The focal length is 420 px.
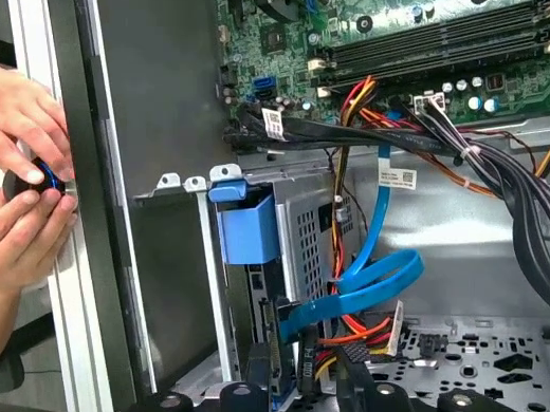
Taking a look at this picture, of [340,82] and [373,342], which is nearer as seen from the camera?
[373,342]

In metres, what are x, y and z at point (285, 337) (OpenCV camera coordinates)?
(0.005, 0.063, 0.201)

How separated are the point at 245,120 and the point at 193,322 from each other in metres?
0.141

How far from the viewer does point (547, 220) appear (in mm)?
196

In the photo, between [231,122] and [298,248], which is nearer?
[298,248]

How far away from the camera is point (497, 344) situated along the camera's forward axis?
27.9 cm

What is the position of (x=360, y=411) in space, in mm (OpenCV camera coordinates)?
(23, 56, 115)

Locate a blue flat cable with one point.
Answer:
(371, 279)

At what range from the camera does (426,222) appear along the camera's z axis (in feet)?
1.031

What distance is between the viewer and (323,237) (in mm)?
253

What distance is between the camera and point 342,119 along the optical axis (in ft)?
0.830

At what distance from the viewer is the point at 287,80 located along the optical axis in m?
0.327

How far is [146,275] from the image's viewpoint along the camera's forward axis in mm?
235

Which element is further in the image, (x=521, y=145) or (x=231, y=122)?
(x=231, y=122)

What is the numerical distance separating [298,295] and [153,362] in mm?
92

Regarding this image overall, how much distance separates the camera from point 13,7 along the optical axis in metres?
0.477

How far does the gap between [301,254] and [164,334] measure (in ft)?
0.327

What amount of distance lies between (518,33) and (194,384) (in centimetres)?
28.7
